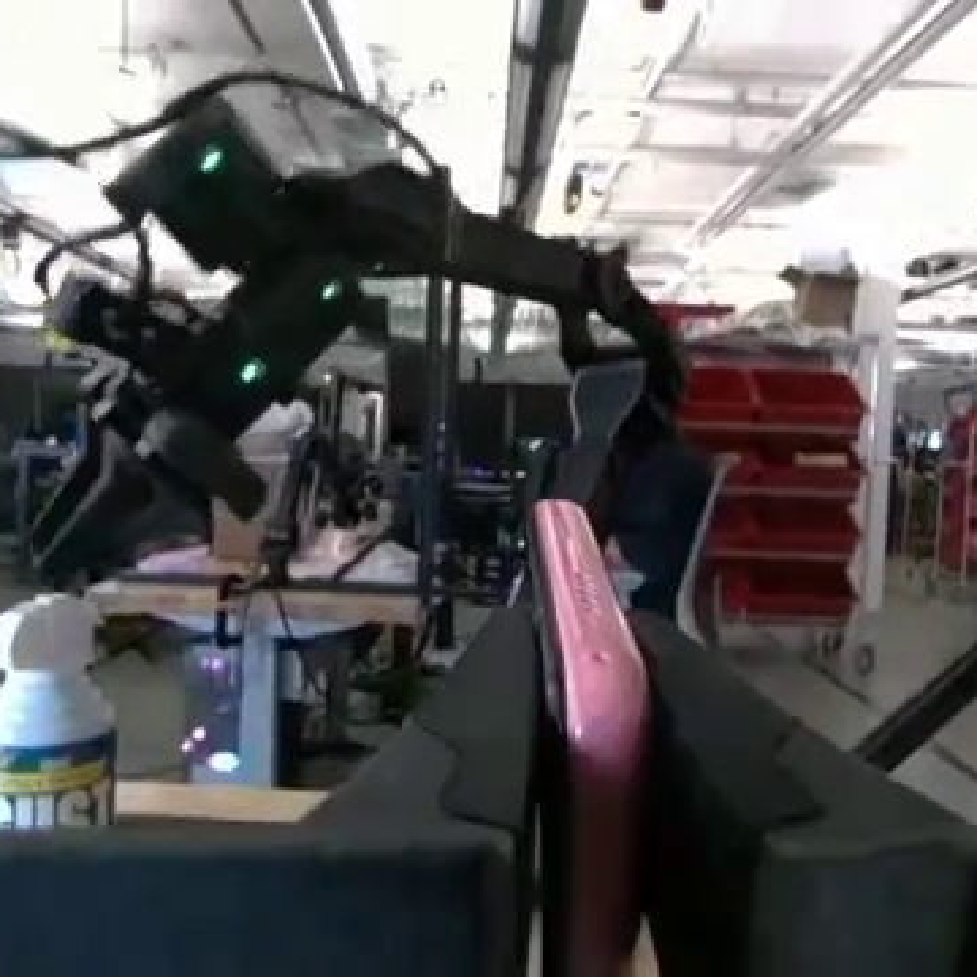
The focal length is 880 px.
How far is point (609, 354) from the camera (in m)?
0.66
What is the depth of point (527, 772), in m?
0.07
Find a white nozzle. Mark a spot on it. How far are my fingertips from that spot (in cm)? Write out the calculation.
Where the fingertips would meet: at (575, 648), depth ≈ 11.0 cm
White nozzle: at (44, 628), depth ≈ 42.0 cm
Forward = object depth - fingertip depth = 42.0 - 11.0 = 31.0 cm
Right of the fingertips ≈ -22.6 cm
Down from the fingertips ≈ 4.5 cm
Distance = √(forward² + right² + down²) = √(31.0² + (-22.6)² + 4.5²) = 38.6 cm
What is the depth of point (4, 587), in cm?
463.0
